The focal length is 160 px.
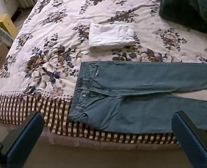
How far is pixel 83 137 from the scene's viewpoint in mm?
716

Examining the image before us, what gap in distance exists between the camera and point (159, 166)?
1.039 meters

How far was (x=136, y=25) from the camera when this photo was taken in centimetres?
99.9

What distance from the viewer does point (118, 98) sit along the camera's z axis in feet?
2.470

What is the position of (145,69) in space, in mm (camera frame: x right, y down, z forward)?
(230, -75, 823)

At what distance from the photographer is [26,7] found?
2.173 metres

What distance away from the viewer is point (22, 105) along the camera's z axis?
2.591 ft

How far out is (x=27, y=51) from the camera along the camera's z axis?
0.983m

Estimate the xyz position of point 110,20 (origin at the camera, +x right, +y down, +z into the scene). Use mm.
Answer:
(50, -452, 1038)

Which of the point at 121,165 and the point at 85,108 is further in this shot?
the point at 121,165

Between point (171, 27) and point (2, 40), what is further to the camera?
point (2, 40)

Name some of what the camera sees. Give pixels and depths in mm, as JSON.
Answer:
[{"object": "white folded cloth", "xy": [111, 36], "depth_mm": 927}, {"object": "yellow box", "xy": [6, 23], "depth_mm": 1635}, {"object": "bed", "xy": [55, 36], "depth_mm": 1015}, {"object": "jeans", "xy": [141, 94], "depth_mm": 750}]

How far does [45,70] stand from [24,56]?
0.822 feet

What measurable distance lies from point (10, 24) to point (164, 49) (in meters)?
1.930

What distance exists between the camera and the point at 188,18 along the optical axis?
939 mm

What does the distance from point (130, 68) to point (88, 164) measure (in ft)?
2.651

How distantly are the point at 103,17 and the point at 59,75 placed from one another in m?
0.550
